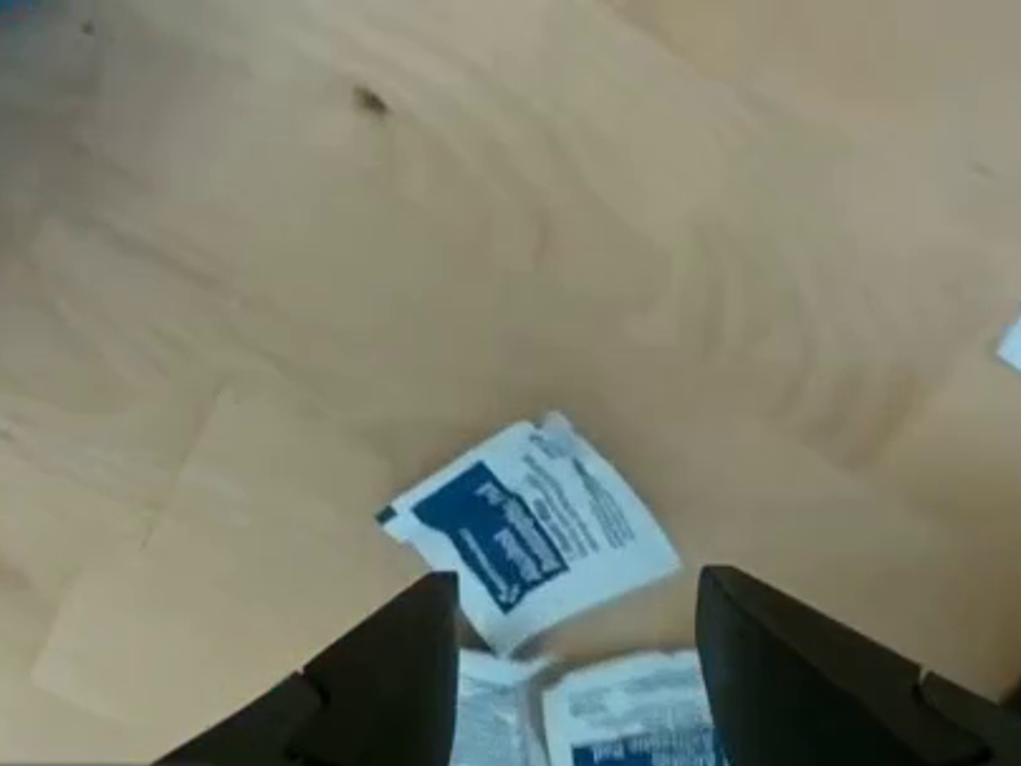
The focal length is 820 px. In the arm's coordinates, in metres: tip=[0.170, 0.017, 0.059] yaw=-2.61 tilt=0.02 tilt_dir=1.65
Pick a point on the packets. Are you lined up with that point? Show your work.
Packets: at (524, 529)
Where the gripper would land: (550, 441)
Error right in the image ≈ -0.005 m
Error up in the image ≈ -0.020 m
Image right, in the arm's axes = (cos(yaw), sin(yaw)) = (cos(-2.61), sin(-2.61)) = (-0.862, -0.507)
Image up, in the arm's axes = (-sin(yaw), cos(yaw)) = (0.507, -0.862)
Move = error right · image right + error up · image up = -0.005 · (-0.862, -0.507) + (-0.020) · (0.507, -0.862) = (-0.006, 0.020) m
Target = tip + move = (0.170, 0.017) + (-0.006, 0.020) = (0.164, 0.037) m
Distance to move = √((-0.006)² + 0.020²) = 0.021 m
Lined up (within 0.02 m)? 0.021 ≥ 0.02, so no
